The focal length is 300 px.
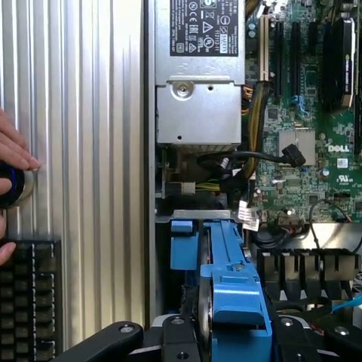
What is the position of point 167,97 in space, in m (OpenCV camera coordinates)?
(-0.010, -0.062, 0.222)

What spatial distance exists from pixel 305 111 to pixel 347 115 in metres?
0.054

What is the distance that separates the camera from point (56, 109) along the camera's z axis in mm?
401

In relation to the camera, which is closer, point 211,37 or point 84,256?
point 211,37

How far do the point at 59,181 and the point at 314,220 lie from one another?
13.11 inches

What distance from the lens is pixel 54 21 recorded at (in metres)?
0.398

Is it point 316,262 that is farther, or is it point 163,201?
point 316,262

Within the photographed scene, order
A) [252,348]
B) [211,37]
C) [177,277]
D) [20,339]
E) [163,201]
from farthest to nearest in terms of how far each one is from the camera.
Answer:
[20,339] → [177,277] → [163,201] → [211,37] → [252,348]

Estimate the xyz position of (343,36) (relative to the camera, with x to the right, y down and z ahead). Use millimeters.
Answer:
(164, -146, 287)

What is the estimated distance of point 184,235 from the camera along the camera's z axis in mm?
233

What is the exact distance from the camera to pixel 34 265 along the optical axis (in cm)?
37.7

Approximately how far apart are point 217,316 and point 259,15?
0.367 metres

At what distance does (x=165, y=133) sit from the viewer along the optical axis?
0.730ft

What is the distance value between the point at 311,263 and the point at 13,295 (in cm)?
35.2

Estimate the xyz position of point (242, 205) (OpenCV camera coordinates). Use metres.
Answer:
(0.065, 0.026, 0.309)

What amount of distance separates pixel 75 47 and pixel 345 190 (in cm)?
39.4

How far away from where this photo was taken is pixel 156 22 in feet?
0.716

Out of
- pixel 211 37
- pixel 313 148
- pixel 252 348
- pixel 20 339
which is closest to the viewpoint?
pixel 252 348

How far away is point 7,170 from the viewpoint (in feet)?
1.194

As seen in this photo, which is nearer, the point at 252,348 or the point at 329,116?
the point at 252,348

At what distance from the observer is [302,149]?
351mm

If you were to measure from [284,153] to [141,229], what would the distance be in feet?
0.685

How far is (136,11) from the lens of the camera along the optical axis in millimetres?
391
